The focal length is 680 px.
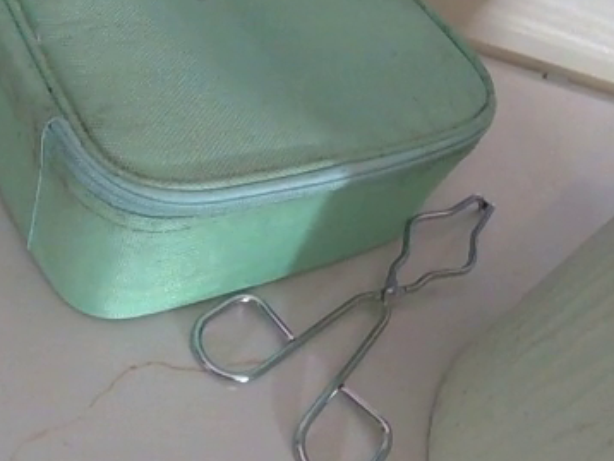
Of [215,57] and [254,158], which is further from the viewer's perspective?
[215,57]

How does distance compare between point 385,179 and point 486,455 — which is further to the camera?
point 385,179

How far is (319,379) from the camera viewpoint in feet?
1.048

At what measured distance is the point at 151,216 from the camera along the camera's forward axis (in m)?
0.237

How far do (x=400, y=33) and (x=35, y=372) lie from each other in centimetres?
24.0

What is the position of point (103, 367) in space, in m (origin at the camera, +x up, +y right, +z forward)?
(-0.059, -0.087, 0.278)

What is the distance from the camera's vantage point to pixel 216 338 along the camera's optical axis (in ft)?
1.014

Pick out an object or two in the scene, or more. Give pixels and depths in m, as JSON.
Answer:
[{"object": "mint-green box", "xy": [201, 83], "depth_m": 0.271}, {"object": "bin", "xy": [613, 391], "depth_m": 0.223}]

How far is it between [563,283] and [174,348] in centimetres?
16.5

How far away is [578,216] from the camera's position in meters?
0.481

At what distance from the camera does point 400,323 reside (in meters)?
0.360

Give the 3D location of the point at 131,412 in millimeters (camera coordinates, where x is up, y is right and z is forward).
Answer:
(-76, -73, 272)

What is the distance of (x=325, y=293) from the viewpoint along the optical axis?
351 mm

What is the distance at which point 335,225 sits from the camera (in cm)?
31.8

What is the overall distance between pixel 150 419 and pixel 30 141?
12.3 centimetres

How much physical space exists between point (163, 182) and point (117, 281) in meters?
0.056

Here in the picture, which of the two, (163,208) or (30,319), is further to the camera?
(30,319)

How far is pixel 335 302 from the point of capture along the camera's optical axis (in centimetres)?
35.0
